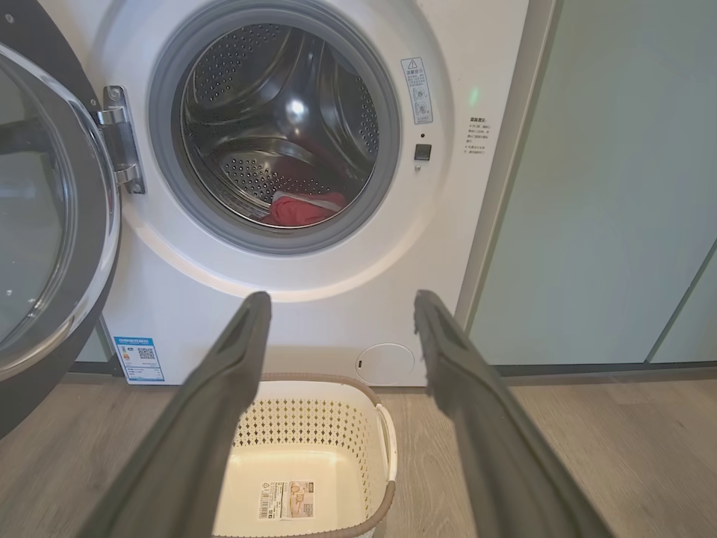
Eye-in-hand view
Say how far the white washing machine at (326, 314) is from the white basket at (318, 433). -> ~20.5 cm
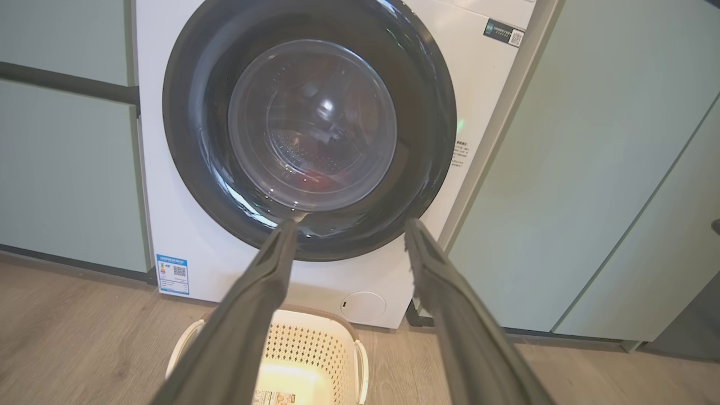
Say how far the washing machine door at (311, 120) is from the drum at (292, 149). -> ~7.0 cm
